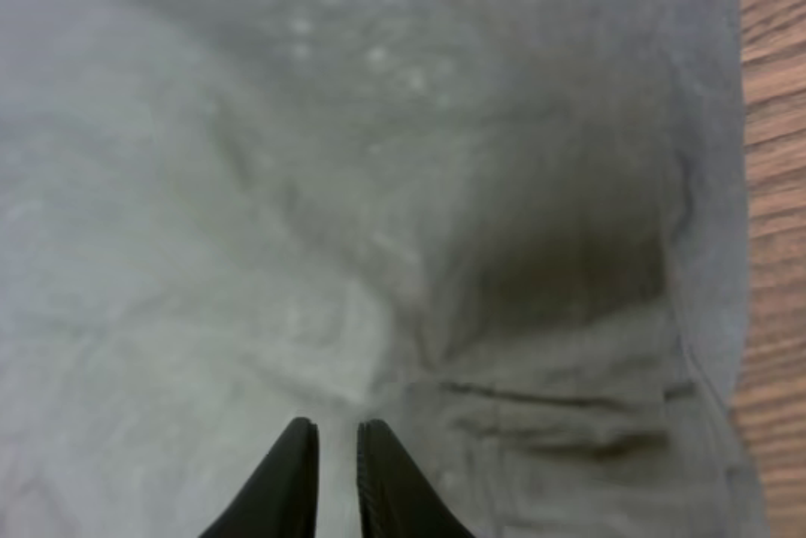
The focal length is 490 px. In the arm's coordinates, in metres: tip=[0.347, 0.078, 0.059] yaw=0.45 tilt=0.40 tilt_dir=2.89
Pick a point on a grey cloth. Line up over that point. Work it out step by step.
Grey cloth: pixel (258, 211)
Where the gripper would land: (400, 341)
Gap right in the picture: about -0.051 m
Gap up in the picture: about 0.040 m
Picture right, in the arm's axes = (cos(yaw), sin(yaw)) = (cos(0.45), sin(0.45)) = (0.900, 0.435)
Picture up, in the arm's axes = (-sin(yaw), cos(yaw)) = (-0.435, 0.900)
Move = gap right * picture right + gap up * picture up = -0.051 * (0.900, 0.435) + 0.040 * (-0.435, 0.900) = (-0.063, 0.014) m
Target = tip + move = (0.347, 0.078) + (-0.063, 0.014) = (0.284, 0.092) m
Length of the move = sqrt((-0.063)^2 + 0.014^2) = 0.065 m
Already lined up (within 0.02 m)? 0.065 >= 0.02, so no
